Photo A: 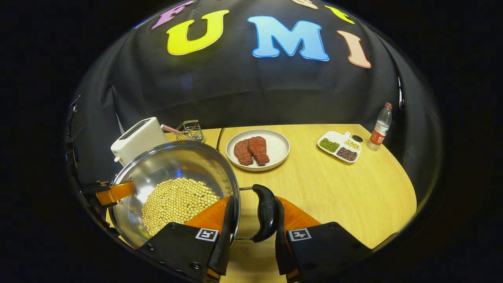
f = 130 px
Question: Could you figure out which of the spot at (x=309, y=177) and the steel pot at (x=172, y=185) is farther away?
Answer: the spot at (x=309, y=177)

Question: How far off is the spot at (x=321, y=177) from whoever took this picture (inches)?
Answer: approximately 12.0 in

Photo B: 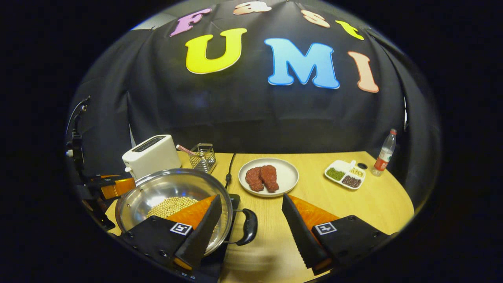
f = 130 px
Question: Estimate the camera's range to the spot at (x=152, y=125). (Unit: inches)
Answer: approximately 23.1 in

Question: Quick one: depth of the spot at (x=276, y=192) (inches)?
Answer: approximately 14.3 in

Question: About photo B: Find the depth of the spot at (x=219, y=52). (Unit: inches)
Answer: approximately 16.9 in

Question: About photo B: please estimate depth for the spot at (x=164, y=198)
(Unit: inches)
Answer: approximately 9.5 in

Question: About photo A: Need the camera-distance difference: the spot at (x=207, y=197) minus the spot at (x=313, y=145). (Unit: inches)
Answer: approximately -8.9 in

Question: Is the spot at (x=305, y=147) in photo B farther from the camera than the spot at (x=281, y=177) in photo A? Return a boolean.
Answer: true

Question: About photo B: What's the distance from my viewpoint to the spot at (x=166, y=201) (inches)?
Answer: approximately 9.3 in

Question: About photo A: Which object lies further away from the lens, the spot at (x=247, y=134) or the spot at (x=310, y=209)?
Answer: the spot at (x=247, y=134)

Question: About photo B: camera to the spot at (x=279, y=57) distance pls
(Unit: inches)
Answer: approximately 17.2 in

